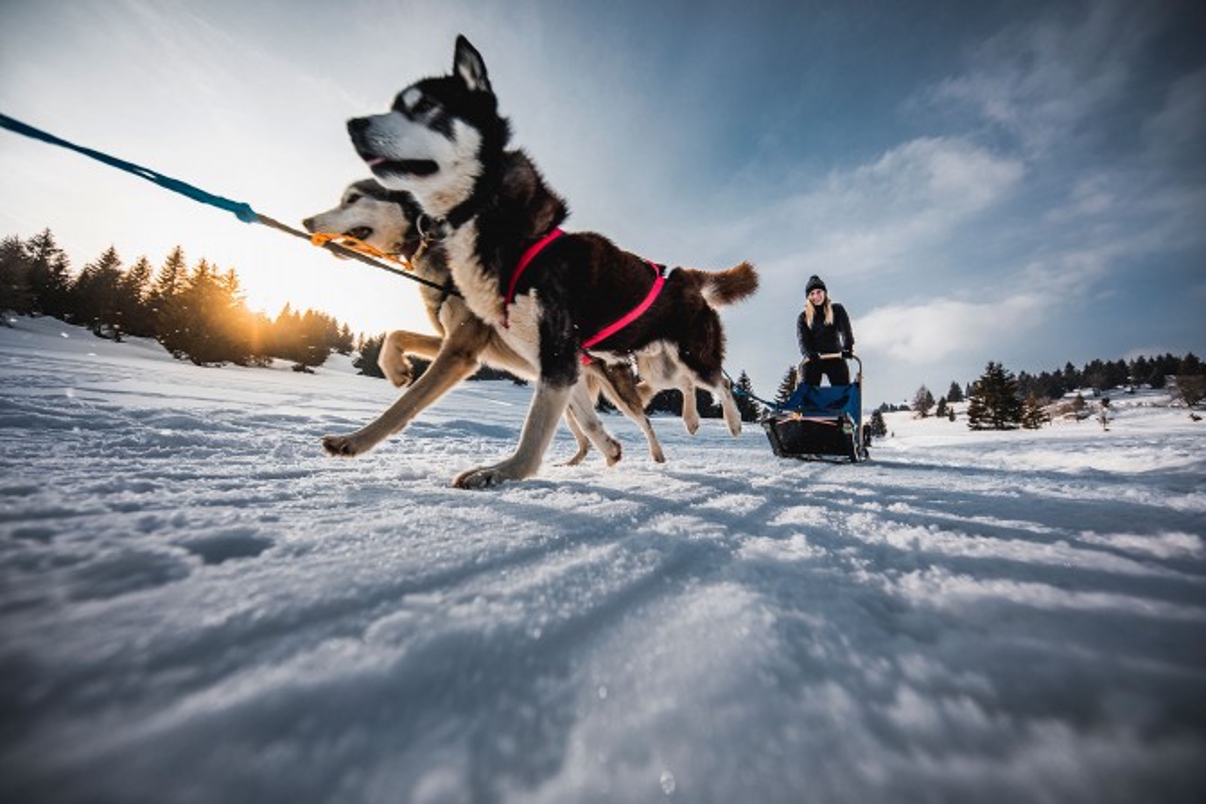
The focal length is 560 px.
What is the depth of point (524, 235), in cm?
96.6
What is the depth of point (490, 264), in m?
0.94
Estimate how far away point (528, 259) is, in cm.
93.7
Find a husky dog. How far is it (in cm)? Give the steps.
Pixel: (560, 277)
Edge pixels: (395, 101), (733, 431)
Size in the image = sqrt((733 - 395)^2 + (431 - 101)^2) = 472 px
Actual size ≈ 80.2 cm
Distance = focal length * actual size / size in the image = 560 * 80.2 / 472 = 95.2 cm
